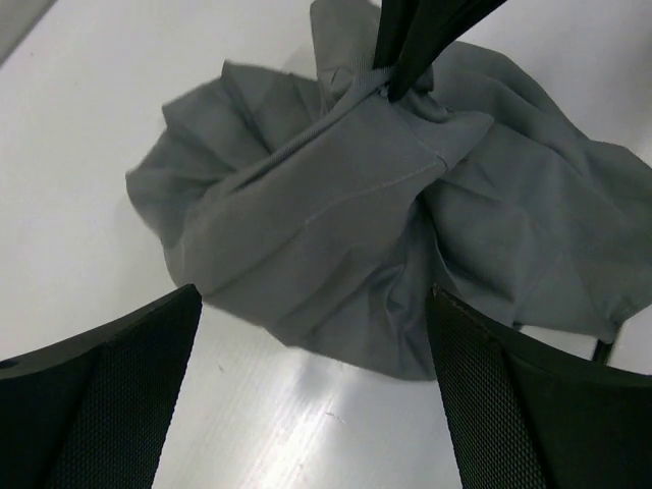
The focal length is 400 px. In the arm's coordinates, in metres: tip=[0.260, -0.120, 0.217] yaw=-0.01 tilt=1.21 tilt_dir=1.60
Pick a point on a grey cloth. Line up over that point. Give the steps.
Grey cloth: at (313, 204)
Spot straight below the gripper: (342, 342)
Offset right in the picture ≈ -0.006 m
Offset up in the picture ≈ 0.057 m
Picture right, in the arm's axes = (cos(yaw), sin(yaw)) = (cos(-0.01), sin(-0.01)) = (1.000, -0.010)
Picture up, in the arm's axes = (-sin(yaw), cos(yaw)) = (0.010, 1.000)
Move = offset right × picture right + offset up × picture up = -0.006 × (1.000, -0.010) + 0.057 × (0.010, 1.000) = (-0.005, 0.057) m
Target = tip + move = (0.260, -0.120) + (-0.005, 0.057) = (0.255, -0.063) m
Length of the move = √((-0.005)² + 0.057²) = 0.057 m
Lined up before moving (within 0.02 m)? 0.057 ≥ 0.02, so no
